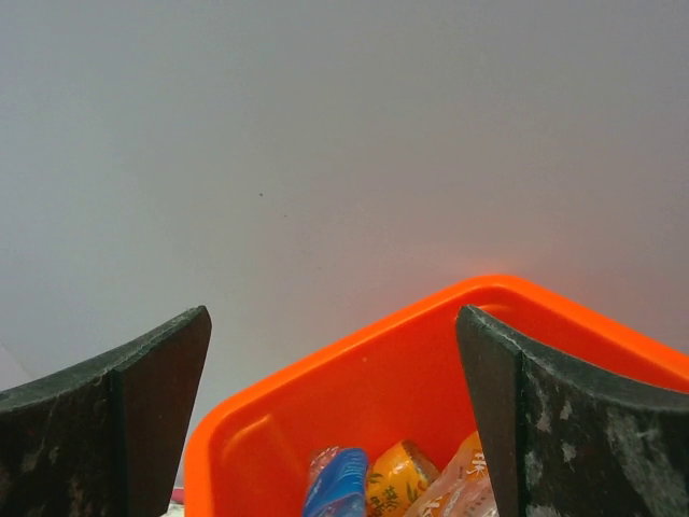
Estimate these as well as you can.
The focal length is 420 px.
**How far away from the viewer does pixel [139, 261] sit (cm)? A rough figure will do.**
Approximately 50 centimetres.

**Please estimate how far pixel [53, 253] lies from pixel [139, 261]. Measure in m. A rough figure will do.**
Approximately 0.14 metres.

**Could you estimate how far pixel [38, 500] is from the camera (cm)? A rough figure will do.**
Approximately 7 centimetres.

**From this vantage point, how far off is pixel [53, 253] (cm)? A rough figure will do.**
Approximately 55 centimetres.

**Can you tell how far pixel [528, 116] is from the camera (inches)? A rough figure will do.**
Approximately 12 inches.

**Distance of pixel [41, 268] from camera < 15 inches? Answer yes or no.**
No.

